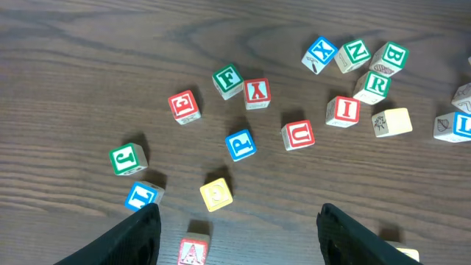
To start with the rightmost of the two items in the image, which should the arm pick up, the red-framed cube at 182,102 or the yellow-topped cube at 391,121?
the yellow-topped cube
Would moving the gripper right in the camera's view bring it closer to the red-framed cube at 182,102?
no
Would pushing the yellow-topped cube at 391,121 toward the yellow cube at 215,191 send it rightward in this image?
no
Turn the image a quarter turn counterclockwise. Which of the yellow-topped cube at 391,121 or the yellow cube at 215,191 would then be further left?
the yellow-topped cube
